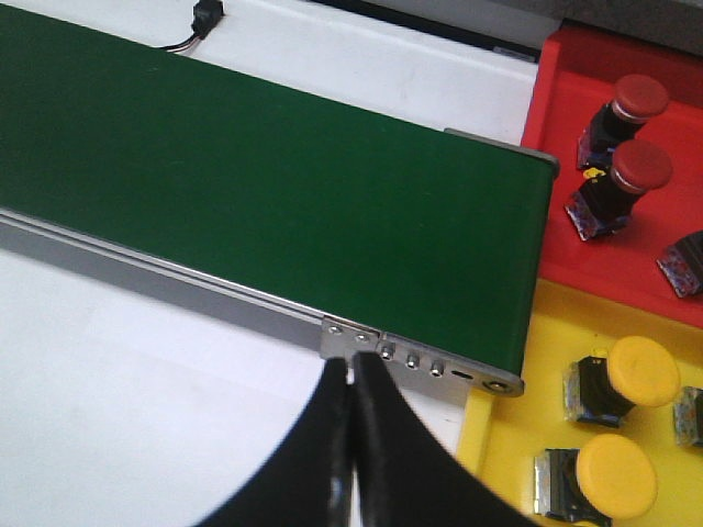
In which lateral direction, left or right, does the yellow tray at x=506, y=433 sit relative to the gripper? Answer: right
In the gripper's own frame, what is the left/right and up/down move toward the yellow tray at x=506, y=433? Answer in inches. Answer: 3.7in to the right / 6.1in down
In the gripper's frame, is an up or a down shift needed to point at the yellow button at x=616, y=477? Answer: down
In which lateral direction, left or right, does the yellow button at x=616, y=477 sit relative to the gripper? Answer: right
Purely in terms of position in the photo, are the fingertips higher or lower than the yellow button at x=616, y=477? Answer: higher
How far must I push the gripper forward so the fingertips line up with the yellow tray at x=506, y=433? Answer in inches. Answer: 7.1in
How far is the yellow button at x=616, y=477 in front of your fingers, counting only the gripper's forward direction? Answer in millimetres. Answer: 107mm
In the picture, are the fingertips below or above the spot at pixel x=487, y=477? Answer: above
